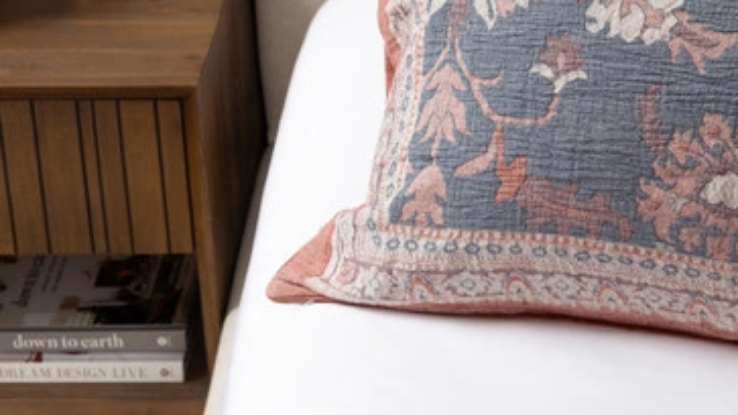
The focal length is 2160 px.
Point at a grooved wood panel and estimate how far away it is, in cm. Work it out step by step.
Position in the image: (62, 175)
Opposite edges: (53, 102), (72, 253)
Span in the image = √((72 - 53)² + (253 - 102)²) = 152 px
Real span ≈ 16.1 cm
Distance from the camera = focal length × real span / span in the image = 2160 × 16.1 / 152 = 228.8 cm
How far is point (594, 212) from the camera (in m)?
1.868
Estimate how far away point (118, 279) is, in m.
2.490
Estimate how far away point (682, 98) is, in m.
1.844
